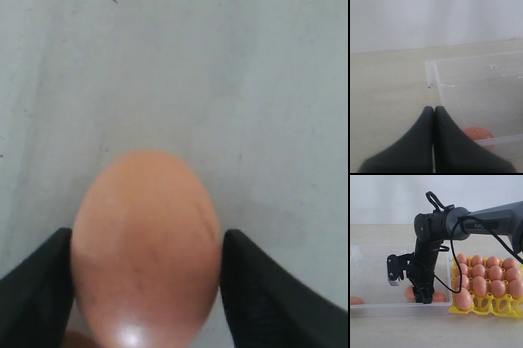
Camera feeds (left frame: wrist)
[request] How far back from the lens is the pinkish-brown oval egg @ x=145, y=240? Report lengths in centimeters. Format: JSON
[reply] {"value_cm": 9.5}
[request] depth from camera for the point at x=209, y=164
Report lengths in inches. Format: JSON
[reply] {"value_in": 5.0}
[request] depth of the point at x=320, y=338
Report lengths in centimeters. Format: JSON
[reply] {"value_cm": 6.6}
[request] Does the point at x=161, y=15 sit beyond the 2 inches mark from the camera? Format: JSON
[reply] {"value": true}
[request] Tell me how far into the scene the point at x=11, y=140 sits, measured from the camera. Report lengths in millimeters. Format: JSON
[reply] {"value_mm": 121}
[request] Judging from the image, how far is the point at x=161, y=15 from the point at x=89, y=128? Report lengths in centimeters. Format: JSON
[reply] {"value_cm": 4.5}
